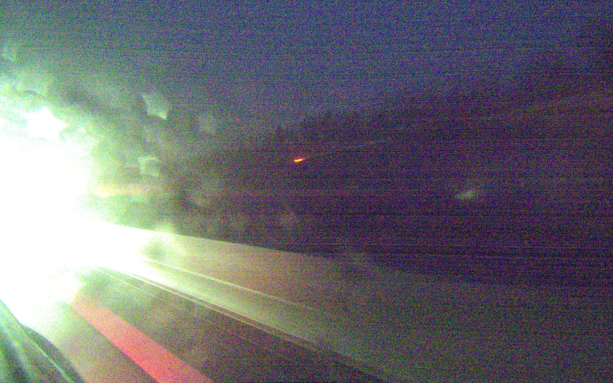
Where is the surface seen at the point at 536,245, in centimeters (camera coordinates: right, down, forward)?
(194, 44, 263)

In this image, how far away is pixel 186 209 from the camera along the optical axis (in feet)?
24.2

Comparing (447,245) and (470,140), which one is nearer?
(447,245)

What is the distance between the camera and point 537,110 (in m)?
26.2

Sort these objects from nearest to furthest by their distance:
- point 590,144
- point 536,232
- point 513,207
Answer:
point 536,232 → point 513,207 → point 590,144

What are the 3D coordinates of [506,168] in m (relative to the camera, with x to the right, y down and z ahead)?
(14.32, -1.50, 22.32)

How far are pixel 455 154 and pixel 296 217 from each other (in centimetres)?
2514

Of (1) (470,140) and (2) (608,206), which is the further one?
(1) (470,140)

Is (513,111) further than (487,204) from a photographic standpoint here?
Yes

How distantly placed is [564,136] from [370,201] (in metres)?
25.9

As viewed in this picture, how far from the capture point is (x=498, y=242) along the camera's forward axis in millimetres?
2809

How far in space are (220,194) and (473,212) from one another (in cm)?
3789

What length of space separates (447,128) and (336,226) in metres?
30.8

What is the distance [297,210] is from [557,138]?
26.0m

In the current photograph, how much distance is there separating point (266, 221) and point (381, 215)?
1972 mm

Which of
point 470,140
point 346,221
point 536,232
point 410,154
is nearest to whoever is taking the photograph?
point 536,232

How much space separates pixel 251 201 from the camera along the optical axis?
6.16 meters

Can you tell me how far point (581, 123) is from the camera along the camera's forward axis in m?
23.7

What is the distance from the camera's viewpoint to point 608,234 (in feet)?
7.97

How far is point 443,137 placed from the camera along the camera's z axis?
3012 centimetres

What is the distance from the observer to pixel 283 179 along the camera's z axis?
5427mm

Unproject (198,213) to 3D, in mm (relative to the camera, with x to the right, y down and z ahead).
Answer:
(-2184, 474, 6712)

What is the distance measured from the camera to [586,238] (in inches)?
108
